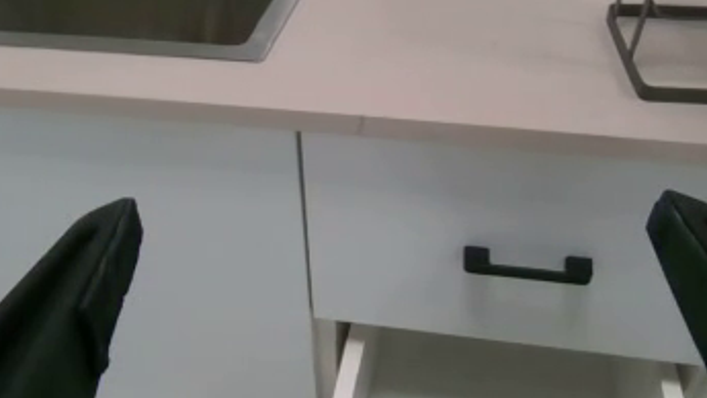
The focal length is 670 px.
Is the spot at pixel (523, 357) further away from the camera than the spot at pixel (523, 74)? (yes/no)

Yes

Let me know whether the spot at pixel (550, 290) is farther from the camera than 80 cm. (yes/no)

No

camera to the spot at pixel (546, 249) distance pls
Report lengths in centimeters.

About 54.0 cm

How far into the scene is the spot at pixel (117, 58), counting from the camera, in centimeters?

About 55.0 cm

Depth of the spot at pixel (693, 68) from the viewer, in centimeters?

About 52.2 cm

